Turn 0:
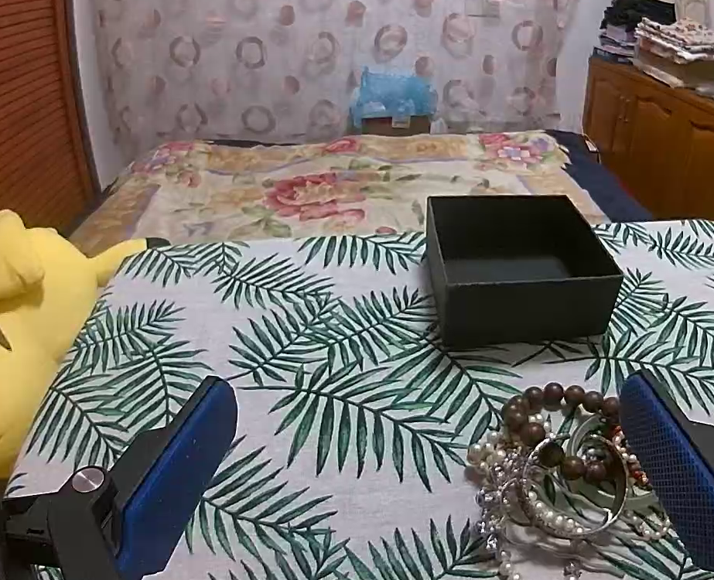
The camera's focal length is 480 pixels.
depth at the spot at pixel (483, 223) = 0.40 m.
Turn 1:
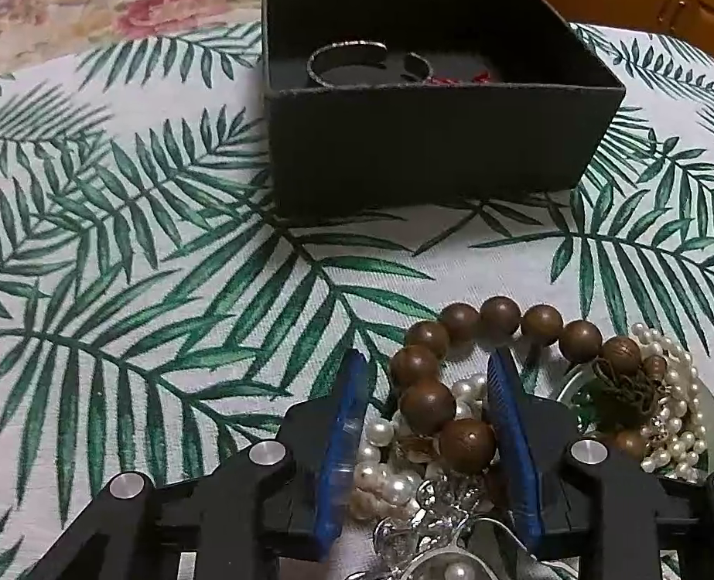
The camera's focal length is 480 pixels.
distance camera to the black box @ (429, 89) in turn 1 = 0.13 m.
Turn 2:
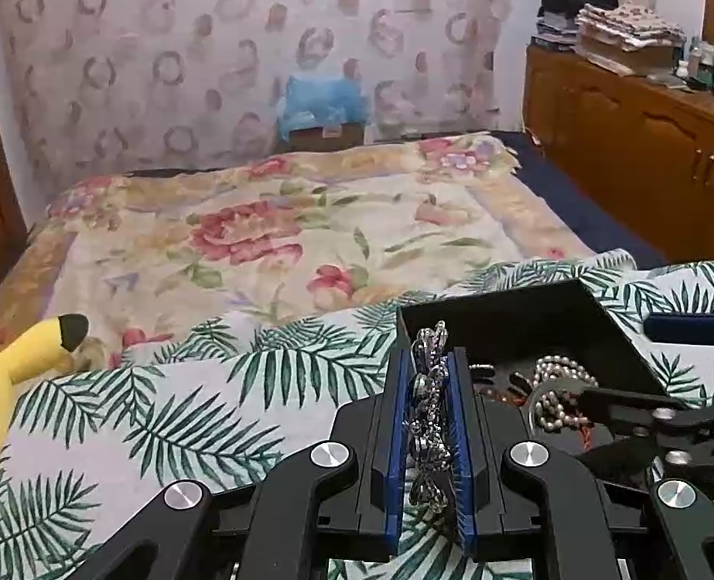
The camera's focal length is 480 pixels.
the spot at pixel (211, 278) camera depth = 0.92 m.
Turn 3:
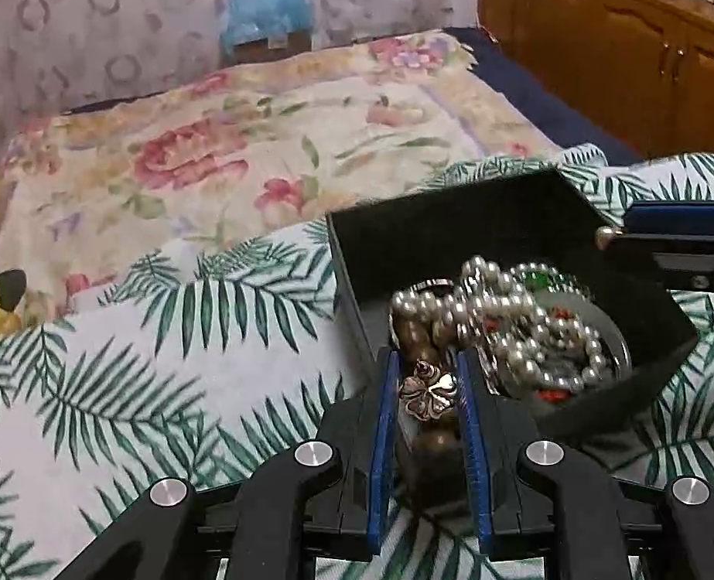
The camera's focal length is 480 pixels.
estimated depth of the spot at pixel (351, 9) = 1.76 m.
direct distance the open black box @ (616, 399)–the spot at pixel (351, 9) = 2.01 m.
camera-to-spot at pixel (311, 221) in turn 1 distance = 0.17 m.
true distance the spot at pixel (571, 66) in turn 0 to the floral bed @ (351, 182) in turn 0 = 1.51 m.
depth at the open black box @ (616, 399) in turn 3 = 0.16 m.
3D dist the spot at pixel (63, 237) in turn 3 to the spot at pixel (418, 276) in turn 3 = 0.80 m.
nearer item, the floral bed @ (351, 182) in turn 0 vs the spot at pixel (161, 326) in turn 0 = The spot at pixel (161, 326) in turn 0.
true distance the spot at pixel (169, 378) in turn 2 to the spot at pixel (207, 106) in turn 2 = 1.81 m.
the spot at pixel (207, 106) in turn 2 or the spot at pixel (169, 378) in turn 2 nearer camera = The spot at pixel (169, 378) in turn 2.
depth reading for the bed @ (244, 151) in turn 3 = 0.93 m.
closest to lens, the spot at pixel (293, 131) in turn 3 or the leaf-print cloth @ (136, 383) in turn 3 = The leaf-print cloth @ (136, 383) in turn 3.
